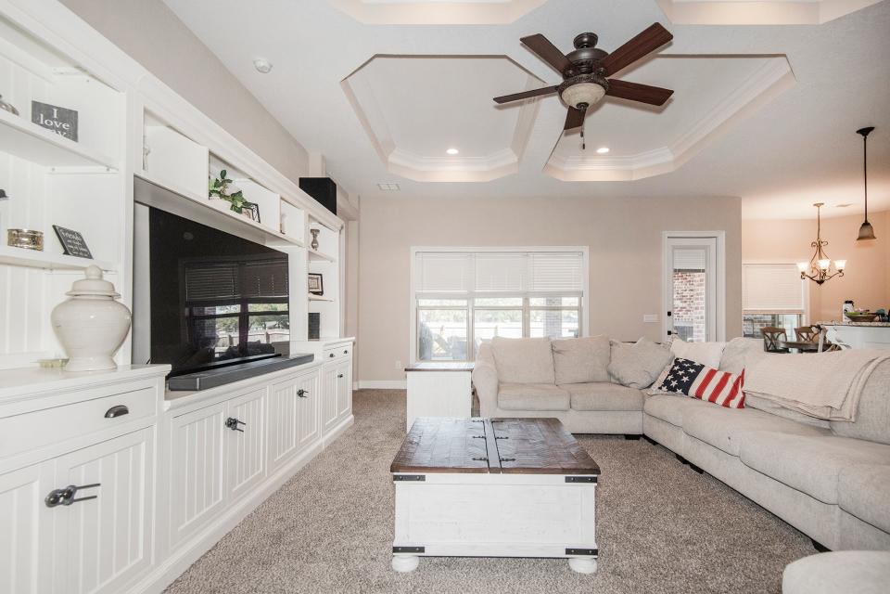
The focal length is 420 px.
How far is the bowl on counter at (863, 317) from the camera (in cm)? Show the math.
Opposite edges: (845, 316), (876, 316)
Real span ~ 38.8 cm
Apparent span = 876 - 845 = 31 px
Distance = focal length * real span / apparent span = 420 * 38.8 / 31 = 525.7 cm
